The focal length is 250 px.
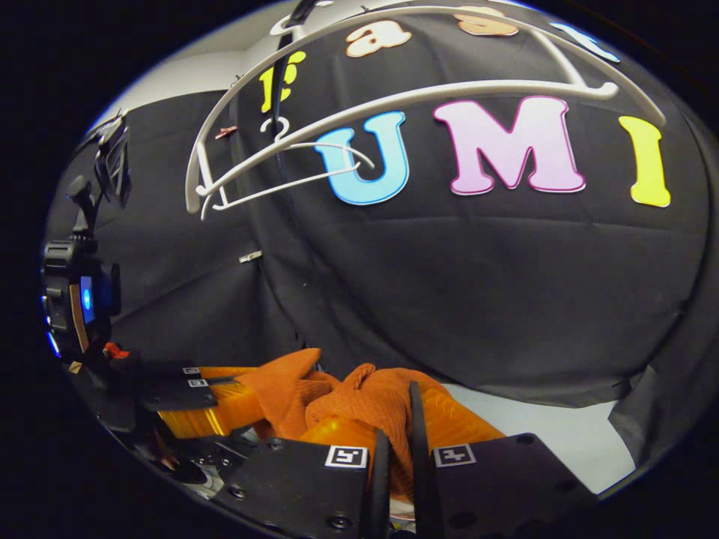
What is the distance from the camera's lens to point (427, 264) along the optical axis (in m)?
0.721

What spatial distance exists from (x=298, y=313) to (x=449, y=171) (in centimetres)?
98.7

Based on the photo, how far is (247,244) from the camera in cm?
100.6

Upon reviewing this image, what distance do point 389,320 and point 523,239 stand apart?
605 mm

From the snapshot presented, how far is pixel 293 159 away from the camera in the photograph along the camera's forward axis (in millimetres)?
790

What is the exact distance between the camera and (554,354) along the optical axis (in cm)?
57.2

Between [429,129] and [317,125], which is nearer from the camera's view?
[317,125]

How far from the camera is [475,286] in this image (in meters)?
0.656

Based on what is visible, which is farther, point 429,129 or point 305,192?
point 305,192

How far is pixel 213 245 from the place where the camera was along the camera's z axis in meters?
0.877

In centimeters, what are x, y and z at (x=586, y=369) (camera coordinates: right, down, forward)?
(82.9, 43.1, 50.0)

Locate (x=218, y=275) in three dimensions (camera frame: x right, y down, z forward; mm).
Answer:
(-613, 22, 899)

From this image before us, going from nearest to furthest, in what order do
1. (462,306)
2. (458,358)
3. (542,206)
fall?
(542,206)
(462,306)
(458,358)

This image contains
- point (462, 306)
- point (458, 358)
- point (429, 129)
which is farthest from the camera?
point (458, 358)

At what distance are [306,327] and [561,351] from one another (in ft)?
3.792

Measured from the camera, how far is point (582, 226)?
39.1 cm

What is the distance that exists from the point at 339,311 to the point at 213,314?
582 millimetres

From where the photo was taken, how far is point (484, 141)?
0.454 m

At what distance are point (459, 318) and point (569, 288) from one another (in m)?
0.385

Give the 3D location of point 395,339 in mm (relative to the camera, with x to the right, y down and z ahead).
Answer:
(143, 332, 951)

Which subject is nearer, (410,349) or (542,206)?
(542,206)

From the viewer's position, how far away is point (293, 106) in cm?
67.1

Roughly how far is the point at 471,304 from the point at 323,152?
752 mm
